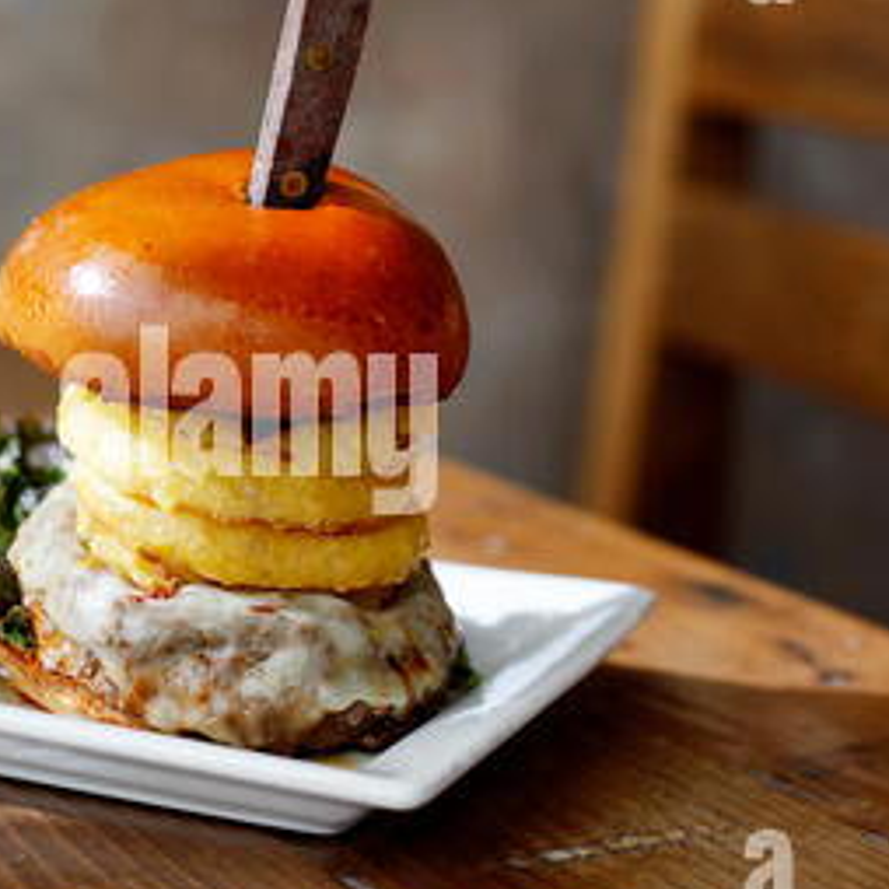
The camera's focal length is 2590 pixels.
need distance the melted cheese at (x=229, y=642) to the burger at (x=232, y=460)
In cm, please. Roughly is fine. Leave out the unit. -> 4
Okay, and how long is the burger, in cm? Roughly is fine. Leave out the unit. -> 14
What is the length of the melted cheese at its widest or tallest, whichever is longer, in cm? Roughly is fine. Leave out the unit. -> 10
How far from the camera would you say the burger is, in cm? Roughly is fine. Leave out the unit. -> 58
